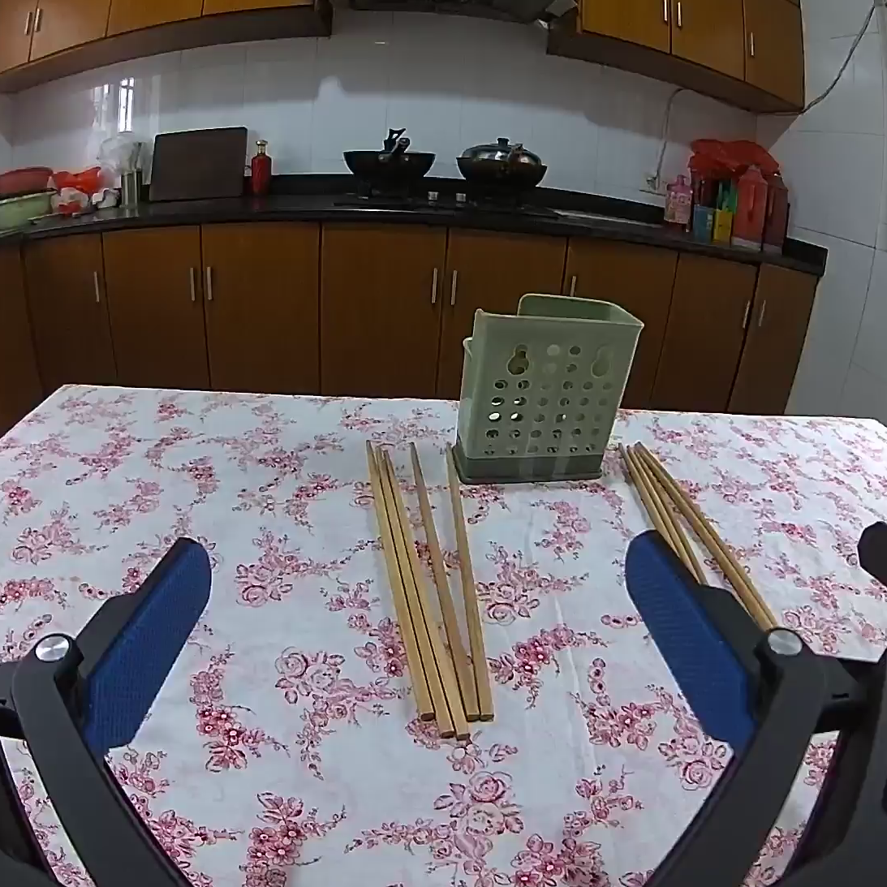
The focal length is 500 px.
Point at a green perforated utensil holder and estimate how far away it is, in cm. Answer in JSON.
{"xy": [544, 379], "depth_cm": 36.8}
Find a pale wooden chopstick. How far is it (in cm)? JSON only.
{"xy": [449, 716], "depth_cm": 20.7}
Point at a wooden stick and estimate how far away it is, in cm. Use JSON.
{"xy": [418, 475], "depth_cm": 40.3}
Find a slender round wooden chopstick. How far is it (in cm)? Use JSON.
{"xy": [377, 489], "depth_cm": 38.0}
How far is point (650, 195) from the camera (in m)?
1.922
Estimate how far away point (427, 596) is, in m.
0.282
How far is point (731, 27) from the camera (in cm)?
128.1
